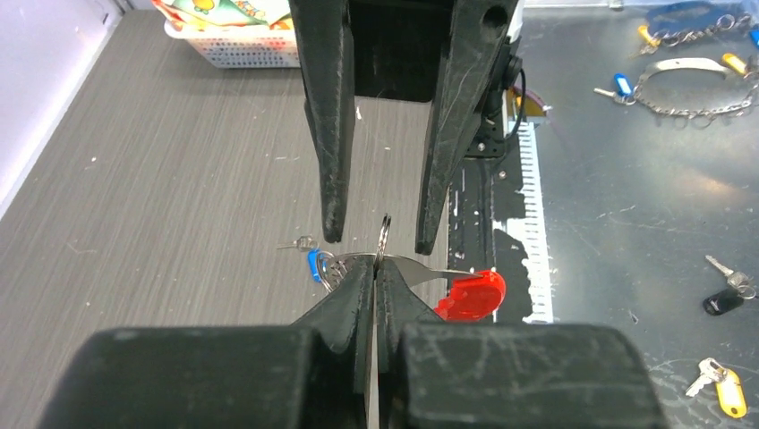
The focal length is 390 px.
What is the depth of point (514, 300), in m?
0.48
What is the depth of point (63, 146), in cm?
66.9
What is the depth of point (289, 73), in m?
0.70
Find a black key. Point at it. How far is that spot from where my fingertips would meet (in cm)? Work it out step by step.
Where the fingertips would meet: at (372, 263), depth ≈ 14.9 cm
Black key: at (726, 299), depth ≈ 45.2 cm
Forward = object depth - fingertip depth = 45.2 - 14.9 = 30.3 cm
Right of the fingertips ≈ 41.3 cm
Down from the fingertips ≈ 8.0 cm
Straight-line distance = √(forward² + right² + down²) = √(30.3² + 41.3² + 8.0²) = 51.8 cm
